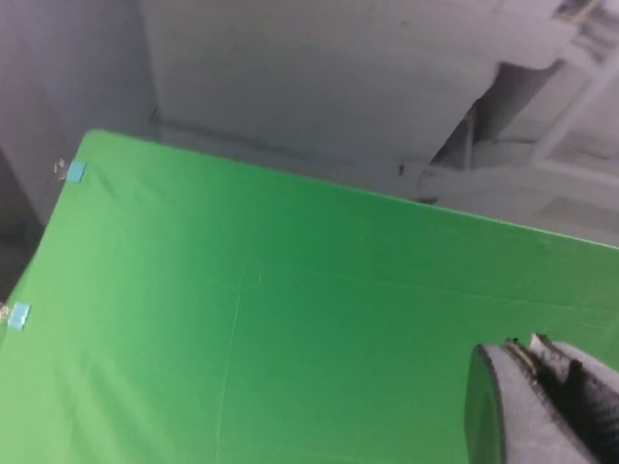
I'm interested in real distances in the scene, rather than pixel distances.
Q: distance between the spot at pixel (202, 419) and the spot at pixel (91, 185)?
around 242 mm
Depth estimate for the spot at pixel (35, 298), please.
around 507 mm
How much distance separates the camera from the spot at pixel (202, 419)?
around 486 mm
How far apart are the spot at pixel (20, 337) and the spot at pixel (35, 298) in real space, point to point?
around 35 mm
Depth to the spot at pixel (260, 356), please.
around 513 mm
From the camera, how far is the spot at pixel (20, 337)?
around 493 mm
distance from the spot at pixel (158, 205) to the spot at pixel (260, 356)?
around 173 mm
